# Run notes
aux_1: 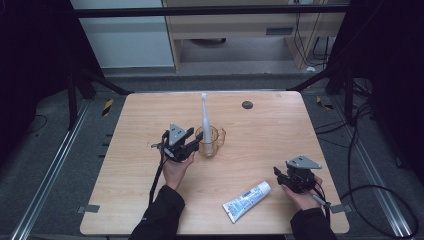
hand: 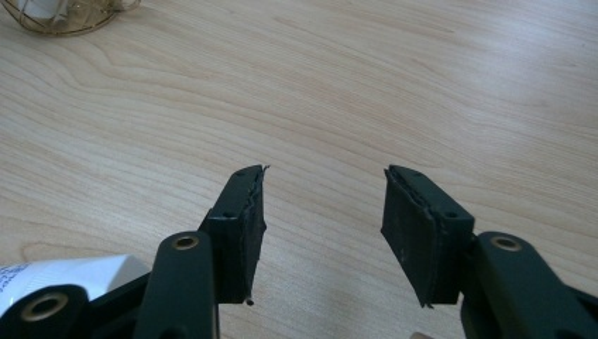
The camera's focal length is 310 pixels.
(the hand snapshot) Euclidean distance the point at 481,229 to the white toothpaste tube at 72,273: 177mm
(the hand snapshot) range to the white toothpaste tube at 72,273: 97mm
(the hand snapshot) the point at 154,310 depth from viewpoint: 50mm
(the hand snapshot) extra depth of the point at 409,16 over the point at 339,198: 109mm
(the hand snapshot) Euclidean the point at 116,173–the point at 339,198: 118mm
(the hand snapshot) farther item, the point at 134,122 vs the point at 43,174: the point at 134,122
